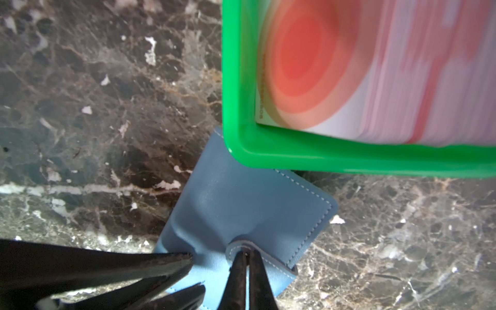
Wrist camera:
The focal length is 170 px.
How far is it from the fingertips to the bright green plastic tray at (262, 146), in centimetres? 6.3 cm
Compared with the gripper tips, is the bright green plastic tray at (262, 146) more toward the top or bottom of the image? top
